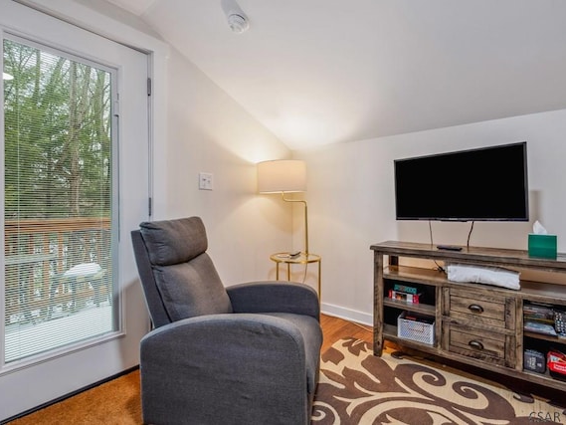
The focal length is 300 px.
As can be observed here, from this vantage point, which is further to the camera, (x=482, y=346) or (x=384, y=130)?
(x=384, y=130)

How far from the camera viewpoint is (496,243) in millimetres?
2007

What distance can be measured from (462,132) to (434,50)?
27.6 inches

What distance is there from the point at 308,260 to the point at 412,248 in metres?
0.78

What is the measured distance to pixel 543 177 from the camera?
6.09ft

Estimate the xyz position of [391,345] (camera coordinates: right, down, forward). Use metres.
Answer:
(0.79, 0.97, 2.17)

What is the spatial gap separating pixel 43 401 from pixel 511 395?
2.44 meters

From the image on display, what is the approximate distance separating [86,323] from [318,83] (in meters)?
2.09

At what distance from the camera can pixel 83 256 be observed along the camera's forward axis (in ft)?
5.32

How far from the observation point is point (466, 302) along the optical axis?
1.72 m

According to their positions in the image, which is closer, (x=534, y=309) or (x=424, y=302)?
(x=534, y=309)

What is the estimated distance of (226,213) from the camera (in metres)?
2.35

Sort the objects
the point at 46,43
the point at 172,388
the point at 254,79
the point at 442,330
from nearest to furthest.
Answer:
the point at 172,388, the point at 46,43, the point at 442,330, the point at 254,79

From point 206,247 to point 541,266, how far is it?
1783 mm

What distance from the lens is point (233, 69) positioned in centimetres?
210

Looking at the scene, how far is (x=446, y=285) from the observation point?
5.82 feet

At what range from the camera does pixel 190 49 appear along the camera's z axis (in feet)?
6.53

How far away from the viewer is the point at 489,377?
1.78 meters

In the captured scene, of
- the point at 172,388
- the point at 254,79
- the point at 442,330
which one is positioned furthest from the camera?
the point at 254,79

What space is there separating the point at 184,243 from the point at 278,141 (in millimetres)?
1608

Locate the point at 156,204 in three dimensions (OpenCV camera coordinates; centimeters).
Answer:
(-81, -5, 187)

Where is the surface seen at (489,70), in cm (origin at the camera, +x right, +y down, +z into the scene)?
(118, -81, 172)

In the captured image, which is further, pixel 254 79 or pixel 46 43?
pixel 254 79
